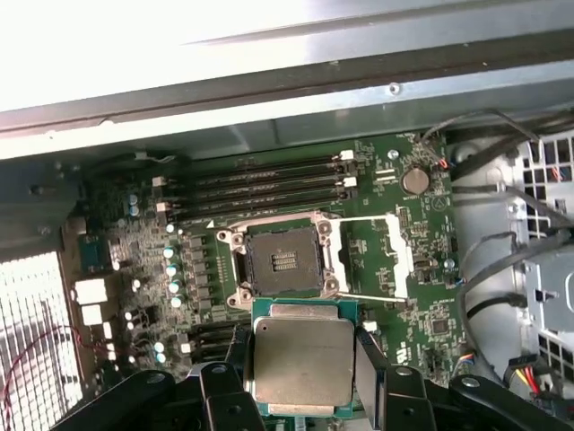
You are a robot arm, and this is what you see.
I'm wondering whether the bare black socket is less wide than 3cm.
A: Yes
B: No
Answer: B
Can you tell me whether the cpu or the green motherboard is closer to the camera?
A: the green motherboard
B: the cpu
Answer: B
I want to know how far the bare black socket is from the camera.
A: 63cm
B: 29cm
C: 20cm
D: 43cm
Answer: B
